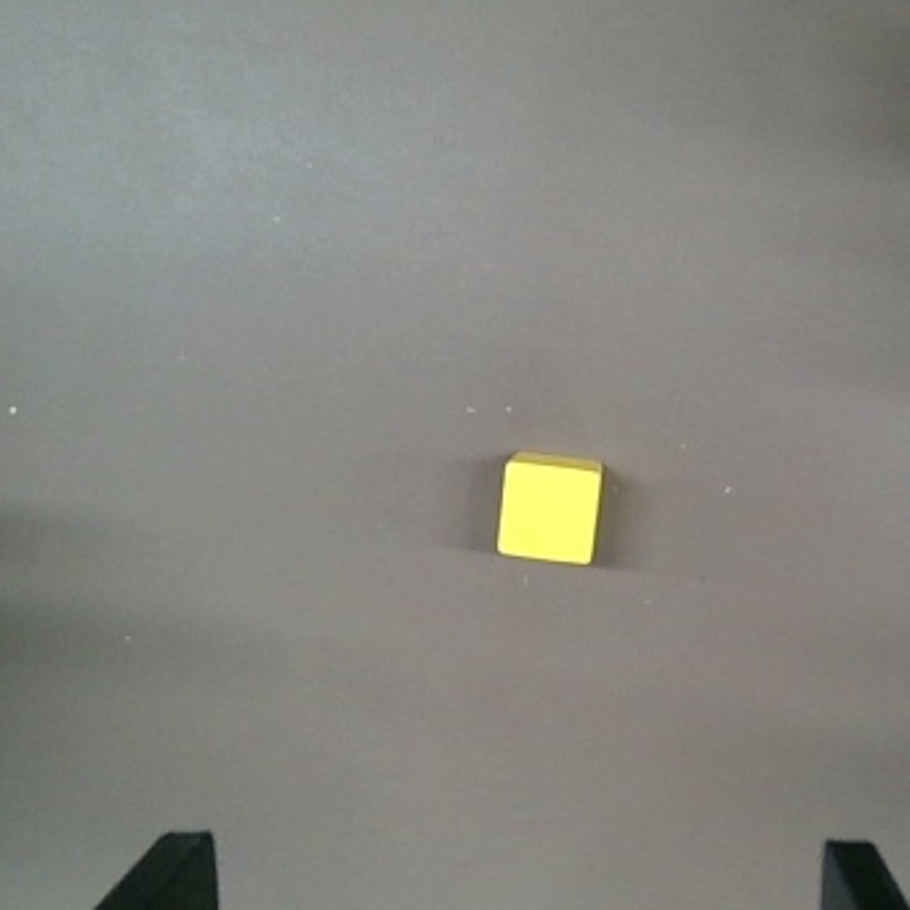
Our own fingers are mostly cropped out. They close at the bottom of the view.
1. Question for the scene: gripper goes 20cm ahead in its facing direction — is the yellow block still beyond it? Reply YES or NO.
YES
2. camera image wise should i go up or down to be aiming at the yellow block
up
